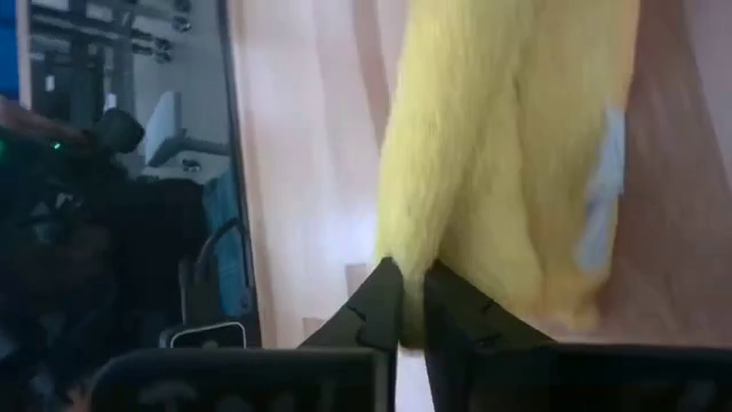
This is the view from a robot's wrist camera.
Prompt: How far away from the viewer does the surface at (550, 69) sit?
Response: 87 mm

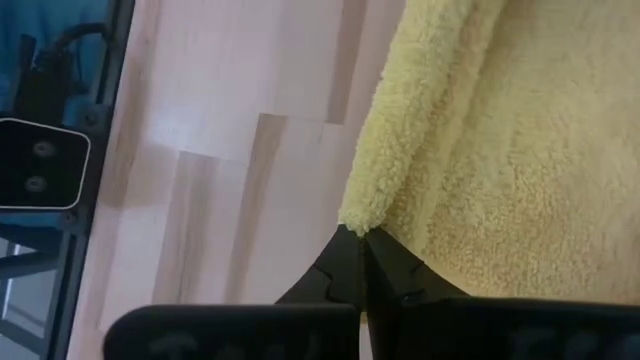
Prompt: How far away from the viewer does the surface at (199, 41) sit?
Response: 173 mm

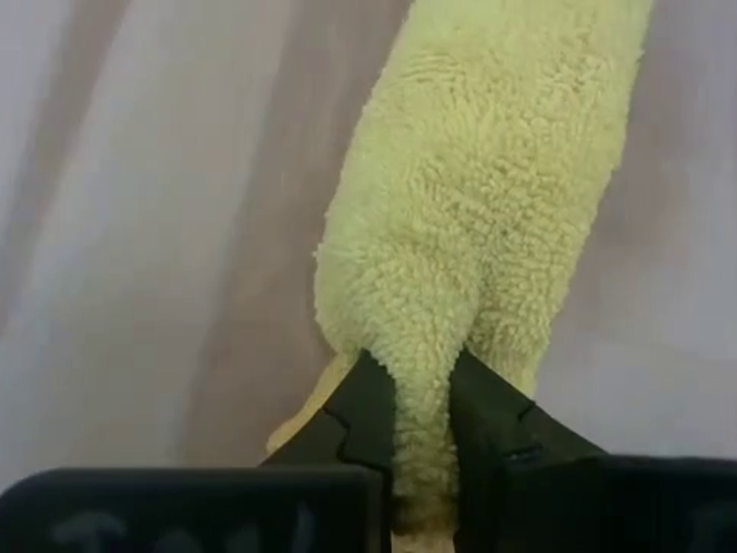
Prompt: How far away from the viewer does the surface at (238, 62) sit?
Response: 119 mm

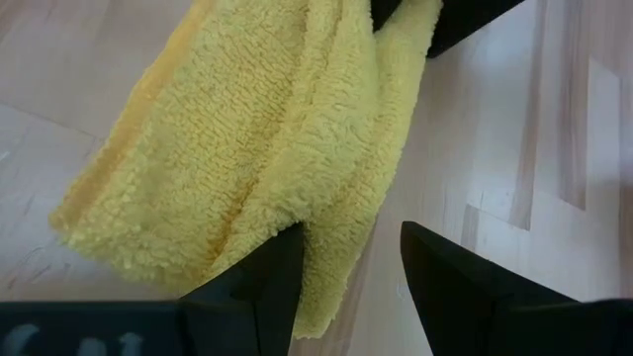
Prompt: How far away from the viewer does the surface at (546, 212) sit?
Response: 156 mm

